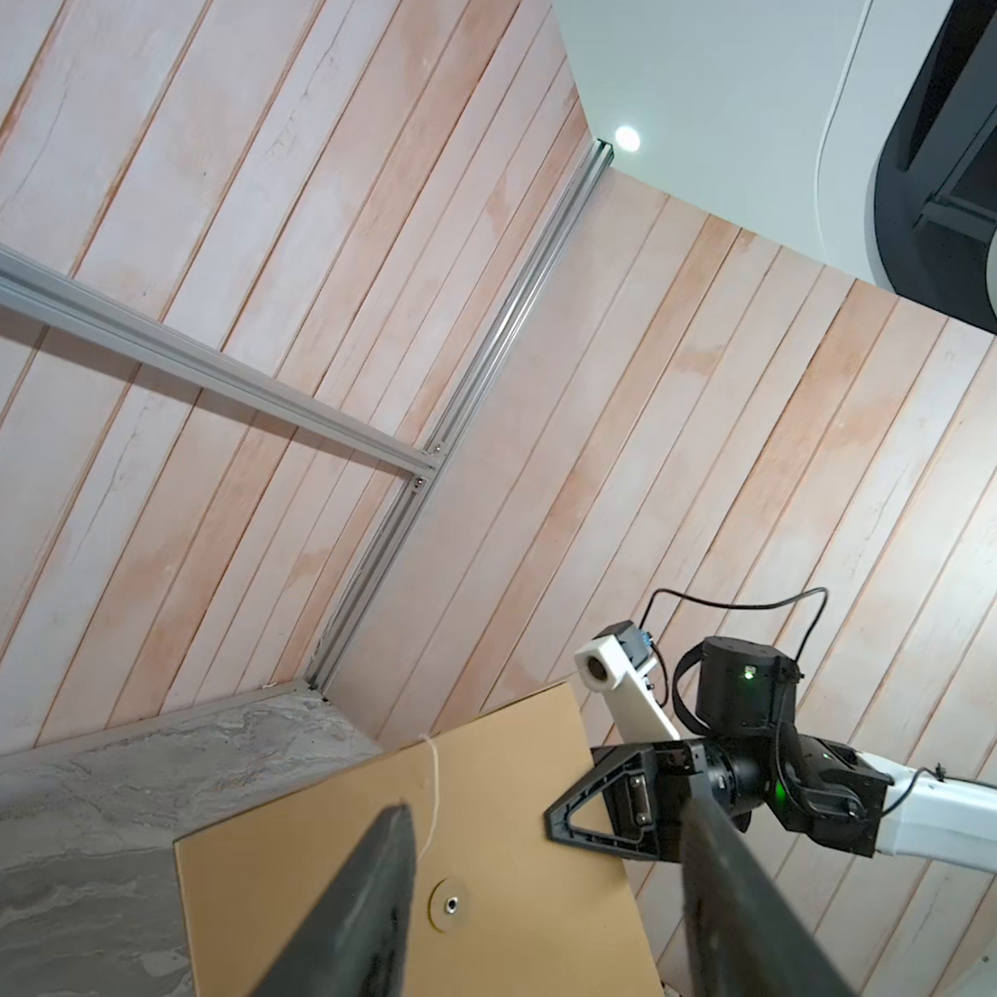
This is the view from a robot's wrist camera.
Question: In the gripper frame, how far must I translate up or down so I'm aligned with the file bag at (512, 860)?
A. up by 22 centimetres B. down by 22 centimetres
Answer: B.

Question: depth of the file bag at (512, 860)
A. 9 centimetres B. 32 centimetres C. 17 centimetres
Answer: B.

